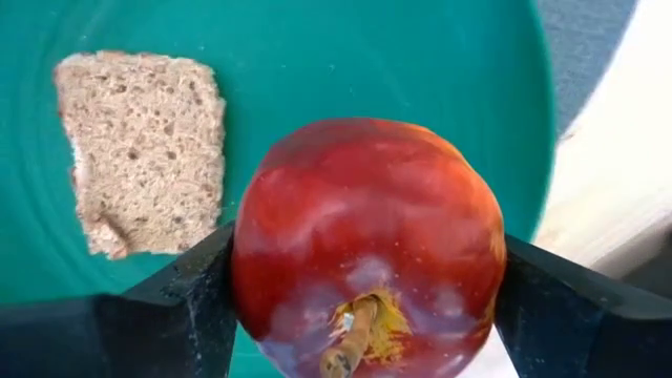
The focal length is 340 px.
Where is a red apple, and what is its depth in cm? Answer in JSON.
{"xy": [370, 248], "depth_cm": 7.2}
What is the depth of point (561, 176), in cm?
18.1
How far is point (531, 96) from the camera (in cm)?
13.2
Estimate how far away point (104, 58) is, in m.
0.140
